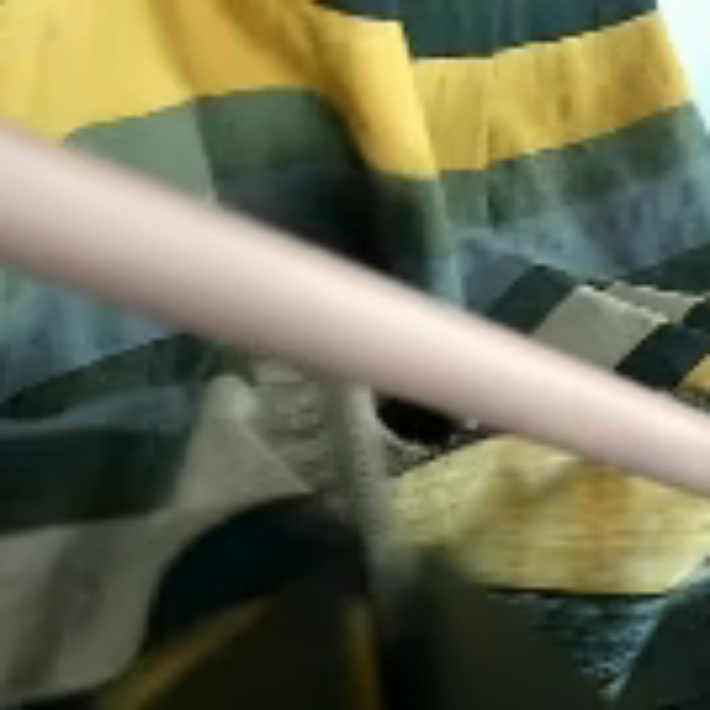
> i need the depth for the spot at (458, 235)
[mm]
313 millimetres
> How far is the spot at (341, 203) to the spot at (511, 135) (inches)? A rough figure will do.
4 inches
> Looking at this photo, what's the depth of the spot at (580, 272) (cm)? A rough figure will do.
34 centimetres
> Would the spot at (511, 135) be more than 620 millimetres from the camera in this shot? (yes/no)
no
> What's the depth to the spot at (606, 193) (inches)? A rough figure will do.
14 inches
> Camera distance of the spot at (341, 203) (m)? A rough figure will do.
0.26 metres
